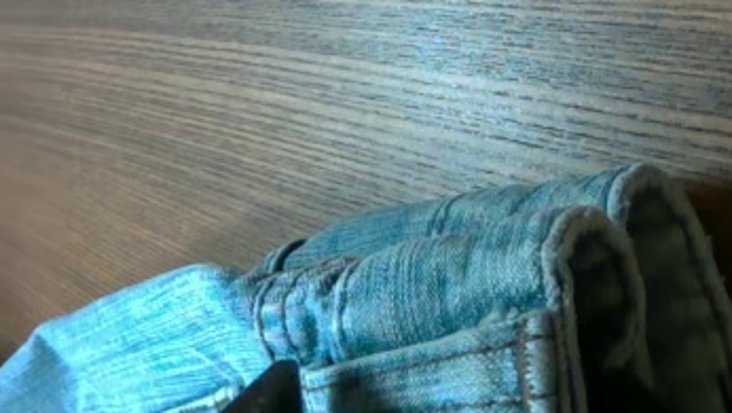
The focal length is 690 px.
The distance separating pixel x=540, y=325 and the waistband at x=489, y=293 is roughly 0.9 cm.
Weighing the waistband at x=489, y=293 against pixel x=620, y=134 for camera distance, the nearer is the waistband at x=489, y=293.
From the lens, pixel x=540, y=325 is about 7.7 cm away.
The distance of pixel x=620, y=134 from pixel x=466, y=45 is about 4.2 cm.
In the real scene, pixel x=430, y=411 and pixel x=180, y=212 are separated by 16.0 cm, point to point.
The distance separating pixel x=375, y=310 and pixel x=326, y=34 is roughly 10.1 cm.
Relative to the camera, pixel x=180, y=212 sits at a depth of 23.2 cm.
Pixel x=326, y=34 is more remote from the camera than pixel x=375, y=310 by 8.1 cm.
